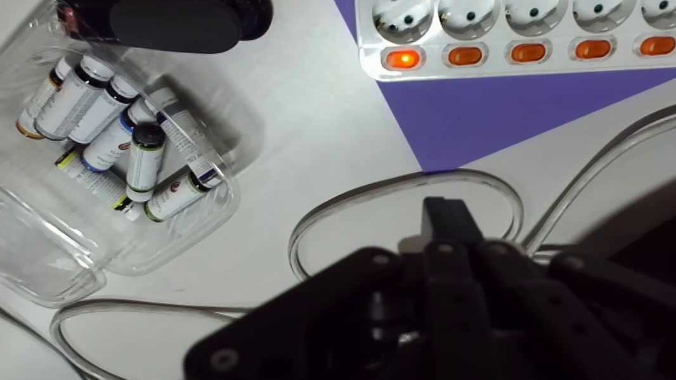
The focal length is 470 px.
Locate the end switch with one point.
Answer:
(403,59)

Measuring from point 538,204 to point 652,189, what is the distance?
96 millimetres

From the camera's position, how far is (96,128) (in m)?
0.38

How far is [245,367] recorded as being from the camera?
8.6 cm

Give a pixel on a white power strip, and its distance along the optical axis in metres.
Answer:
[557,16], 0.291 metres

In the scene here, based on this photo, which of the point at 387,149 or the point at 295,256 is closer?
the point at 387,149

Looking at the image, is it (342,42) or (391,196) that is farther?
(391,196)

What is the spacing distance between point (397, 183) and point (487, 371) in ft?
1.11

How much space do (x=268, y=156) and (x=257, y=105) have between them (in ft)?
0.16

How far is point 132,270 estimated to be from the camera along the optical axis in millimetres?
460

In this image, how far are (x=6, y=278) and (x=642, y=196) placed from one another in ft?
2.01

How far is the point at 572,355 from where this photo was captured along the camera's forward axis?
0.08 meters

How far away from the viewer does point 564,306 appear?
94 mm

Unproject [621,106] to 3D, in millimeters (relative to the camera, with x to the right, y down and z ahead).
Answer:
(225, -66, 355)

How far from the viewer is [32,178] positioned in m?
0.42

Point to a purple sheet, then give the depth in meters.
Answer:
(456, 113), 0.369 meters

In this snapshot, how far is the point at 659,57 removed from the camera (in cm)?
29.8

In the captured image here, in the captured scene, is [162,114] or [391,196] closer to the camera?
[162,114]

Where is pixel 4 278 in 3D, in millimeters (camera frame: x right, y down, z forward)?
(-337, 90, 493)

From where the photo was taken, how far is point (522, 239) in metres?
0.43
